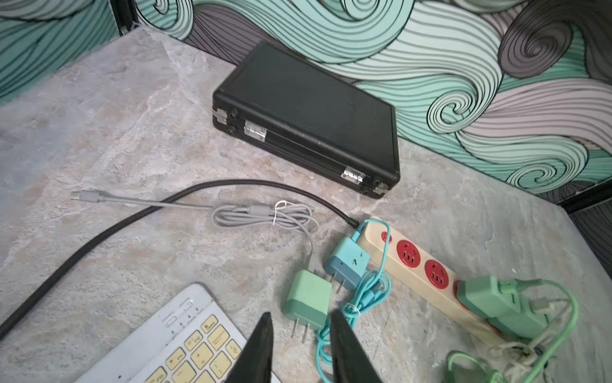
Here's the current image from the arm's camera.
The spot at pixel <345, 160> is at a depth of 32 cm.
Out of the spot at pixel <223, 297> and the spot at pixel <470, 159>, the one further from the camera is the spot at pixel <470, 159>.
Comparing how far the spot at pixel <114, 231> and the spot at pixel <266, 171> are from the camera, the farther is the spot at pixel <266, 171>.
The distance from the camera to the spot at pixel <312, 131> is 32 cm.
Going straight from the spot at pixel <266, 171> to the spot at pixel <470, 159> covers 58 cm.
